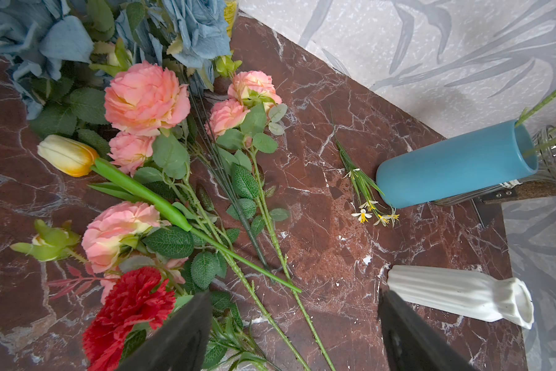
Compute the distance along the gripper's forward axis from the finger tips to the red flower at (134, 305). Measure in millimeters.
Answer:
42 mm
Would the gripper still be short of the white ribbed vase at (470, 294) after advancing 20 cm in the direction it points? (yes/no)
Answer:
no
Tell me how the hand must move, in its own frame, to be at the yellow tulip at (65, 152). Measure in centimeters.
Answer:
left by 22.9 cm, up by 2.2 cm, forward by 13.5 cm
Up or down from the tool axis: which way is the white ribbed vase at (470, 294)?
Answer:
down
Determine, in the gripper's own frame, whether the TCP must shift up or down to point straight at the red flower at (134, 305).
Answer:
down
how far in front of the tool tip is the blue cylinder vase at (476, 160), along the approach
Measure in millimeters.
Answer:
210 mm
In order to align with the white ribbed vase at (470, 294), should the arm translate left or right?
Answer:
right
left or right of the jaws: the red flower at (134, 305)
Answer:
left
